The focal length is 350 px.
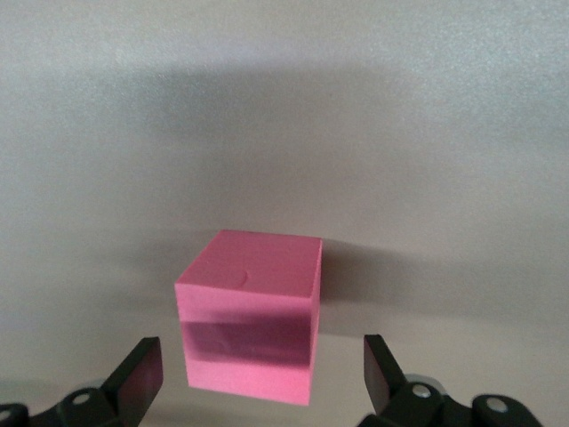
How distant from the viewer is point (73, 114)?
19.1 centimetres

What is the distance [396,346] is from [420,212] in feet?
0.29

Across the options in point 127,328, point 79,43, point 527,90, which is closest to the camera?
point 527,90

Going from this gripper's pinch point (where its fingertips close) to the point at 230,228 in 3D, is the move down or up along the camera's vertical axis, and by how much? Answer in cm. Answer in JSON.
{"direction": "up", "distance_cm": 5.2}

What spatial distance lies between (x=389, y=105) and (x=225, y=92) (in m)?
0.08

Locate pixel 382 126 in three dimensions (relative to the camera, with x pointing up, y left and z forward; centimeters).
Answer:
(4.2, -4.6, 16.4)

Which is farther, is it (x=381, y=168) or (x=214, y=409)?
(x=214, y=409)

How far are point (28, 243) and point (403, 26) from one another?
0.856 ft

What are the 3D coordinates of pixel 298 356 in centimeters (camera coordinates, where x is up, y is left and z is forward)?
(-6.2, -0.5, 15.0)

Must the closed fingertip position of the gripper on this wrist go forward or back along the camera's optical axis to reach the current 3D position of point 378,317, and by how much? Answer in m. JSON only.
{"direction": "forward", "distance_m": 0.039}

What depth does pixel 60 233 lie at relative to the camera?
0.22m

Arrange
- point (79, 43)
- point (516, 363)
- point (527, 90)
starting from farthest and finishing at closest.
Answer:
point (516, 363), point (79, 43), point (527, 90)

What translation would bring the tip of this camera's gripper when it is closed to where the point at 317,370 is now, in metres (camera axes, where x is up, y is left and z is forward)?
(-0.043, -0.031, 0.062)

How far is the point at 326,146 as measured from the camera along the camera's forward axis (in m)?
0.17

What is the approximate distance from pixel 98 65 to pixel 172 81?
4.2 cm

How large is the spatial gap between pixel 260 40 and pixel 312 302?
0.12 metres

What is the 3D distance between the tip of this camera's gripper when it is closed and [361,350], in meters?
0.08

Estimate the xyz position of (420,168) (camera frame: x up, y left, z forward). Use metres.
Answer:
(0.023, -0.066, 0.168)

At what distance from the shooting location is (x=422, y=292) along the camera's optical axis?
19.2 cm

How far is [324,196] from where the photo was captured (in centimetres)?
18.2

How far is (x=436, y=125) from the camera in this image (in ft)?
0.52

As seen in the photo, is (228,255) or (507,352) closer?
(228,255)

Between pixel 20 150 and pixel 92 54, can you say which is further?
pixel 20 150

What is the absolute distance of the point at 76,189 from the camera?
0.21 meters

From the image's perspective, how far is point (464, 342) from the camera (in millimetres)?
198

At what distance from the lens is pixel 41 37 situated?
0.18m

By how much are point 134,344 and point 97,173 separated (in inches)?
5.01
